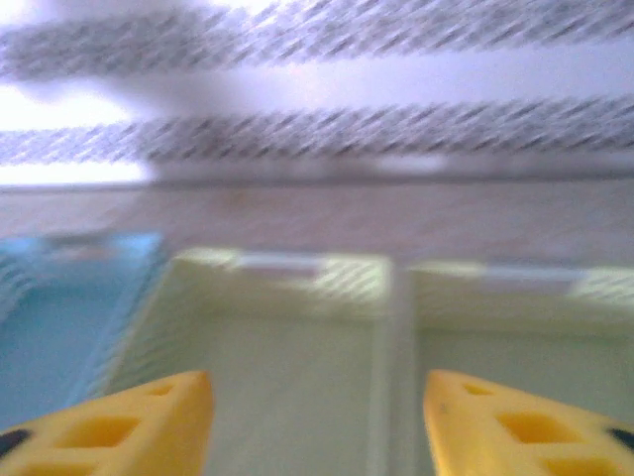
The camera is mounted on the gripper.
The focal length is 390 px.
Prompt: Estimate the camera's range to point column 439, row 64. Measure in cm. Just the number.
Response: 44.5

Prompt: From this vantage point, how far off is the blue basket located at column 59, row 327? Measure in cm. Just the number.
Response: 42.8

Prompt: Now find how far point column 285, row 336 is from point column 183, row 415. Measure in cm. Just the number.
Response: 31.6

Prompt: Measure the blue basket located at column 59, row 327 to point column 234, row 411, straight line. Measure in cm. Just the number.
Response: 23.7

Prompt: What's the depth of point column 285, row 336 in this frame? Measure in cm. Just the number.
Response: 38.6

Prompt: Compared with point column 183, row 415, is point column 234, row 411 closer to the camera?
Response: no

